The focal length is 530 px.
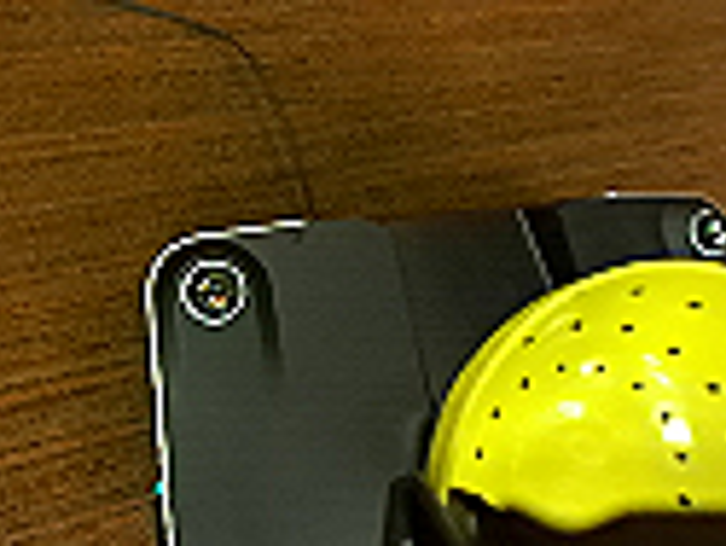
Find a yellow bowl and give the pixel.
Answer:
[635,397]

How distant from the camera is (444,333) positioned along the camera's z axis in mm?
542

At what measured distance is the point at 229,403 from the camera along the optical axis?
17.01 inches

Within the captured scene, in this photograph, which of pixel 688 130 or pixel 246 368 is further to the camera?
pixel 688 130

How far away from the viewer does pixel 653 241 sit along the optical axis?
0.609 m

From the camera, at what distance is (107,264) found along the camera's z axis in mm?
693

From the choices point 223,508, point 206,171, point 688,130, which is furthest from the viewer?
point 688,130

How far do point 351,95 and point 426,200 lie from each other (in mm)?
205

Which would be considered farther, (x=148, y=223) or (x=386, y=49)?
(x=386, y=49)

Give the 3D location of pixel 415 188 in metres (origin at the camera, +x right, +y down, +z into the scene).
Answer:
(0.082, -0.134, 0.844)

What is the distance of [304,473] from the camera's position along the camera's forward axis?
1.418 feet

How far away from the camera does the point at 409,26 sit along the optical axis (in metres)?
0.896

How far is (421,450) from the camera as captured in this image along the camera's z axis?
1.506 feet

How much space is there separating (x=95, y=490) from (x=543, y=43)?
994 millimetres

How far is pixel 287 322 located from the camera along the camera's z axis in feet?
1.511

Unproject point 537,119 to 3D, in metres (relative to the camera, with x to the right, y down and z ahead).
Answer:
(0.296, -0.264, 0.917)

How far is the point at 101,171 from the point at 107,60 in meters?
0.169

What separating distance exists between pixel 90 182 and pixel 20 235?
11.3cm
